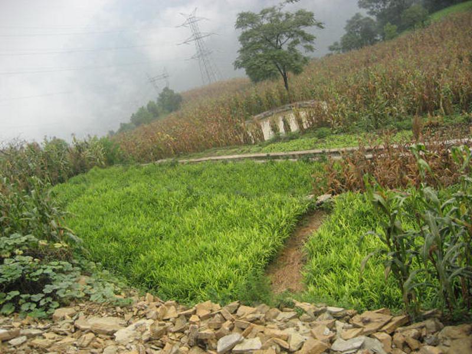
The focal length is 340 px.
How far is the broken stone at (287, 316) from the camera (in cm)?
283.0
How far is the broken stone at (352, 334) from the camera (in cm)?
236.1
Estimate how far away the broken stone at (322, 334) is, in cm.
244.1
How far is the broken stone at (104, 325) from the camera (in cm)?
299.0
